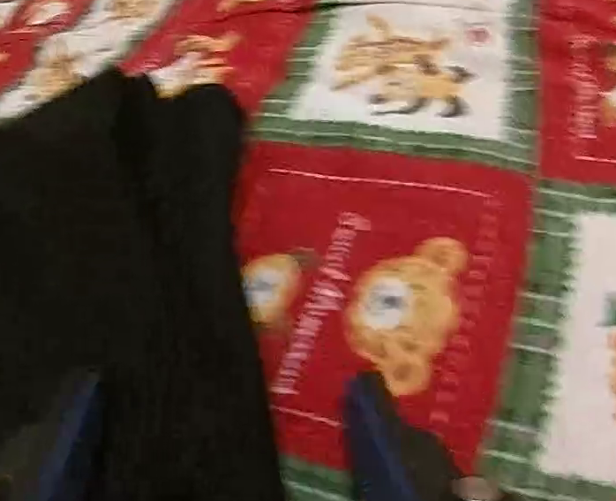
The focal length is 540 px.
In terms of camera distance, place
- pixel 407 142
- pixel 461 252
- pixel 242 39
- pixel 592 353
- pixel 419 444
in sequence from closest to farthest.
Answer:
pixel 419 444
pixel 592 353
pixel 461 252
pixel 407 142
pixel 242 39

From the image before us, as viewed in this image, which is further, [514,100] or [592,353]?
[514,100]

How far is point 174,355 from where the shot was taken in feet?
0.443

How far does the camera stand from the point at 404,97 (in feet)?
0.576

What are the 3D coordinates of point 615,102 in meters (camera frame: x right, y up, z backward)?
(0.103, 0.047, -0.154)

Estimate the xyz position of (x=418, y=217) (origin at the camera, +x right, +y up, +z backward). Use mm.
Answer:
(31, 9, -148)

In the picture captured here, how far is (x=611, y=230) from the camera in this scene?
0.432 feet

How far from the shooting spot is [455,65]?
179 mm

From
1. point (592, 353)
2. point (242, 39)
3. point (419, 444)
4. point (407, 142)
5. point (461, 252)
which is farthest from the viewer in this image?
point (242, 39)

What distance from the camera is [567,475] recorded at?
0.336ft

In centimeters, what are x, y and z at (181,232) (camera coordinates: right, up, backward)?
(-3.7, 0.5, -15.5)

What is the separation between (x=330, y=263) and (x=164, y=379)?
0.053 meters

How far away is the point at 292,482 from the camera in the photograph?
11.6cm

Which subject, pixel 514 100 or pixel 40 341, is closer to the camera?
pixel 40 341

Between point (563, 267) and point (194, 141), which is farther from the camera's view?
point (194, 141)

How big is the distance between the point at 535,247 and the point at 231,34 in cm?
16.0

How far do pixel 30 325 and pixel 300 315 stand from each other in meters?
0.082

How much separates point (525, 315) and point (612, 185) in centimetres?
5.0

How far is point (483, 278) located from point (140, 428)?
9.4cm

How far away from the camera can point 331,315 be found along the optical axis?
138 millimetres

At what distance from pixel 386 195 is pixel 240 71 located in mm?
90

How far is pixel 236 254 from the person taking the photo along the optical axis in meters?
0.152

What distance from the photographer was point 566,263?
13.0cm
